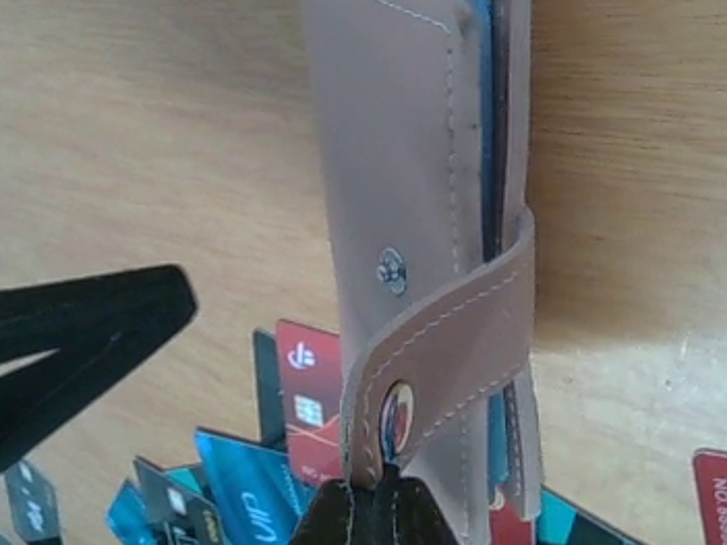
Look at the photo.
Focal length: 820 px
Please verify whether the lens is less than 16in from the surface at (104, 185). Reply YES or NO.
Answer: YES
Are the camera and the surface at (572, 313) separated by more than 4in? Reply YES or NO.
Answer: YES
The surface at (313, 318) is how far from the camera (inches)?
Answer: Approximately 9.2in.
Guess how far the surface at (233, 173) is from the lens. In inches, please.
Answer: That's 9.0in.
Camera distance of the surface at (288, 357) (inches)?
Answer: Approximately 9.7in.
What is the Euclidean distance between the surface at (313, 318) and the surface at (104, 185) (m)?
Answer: Around 0.094m.
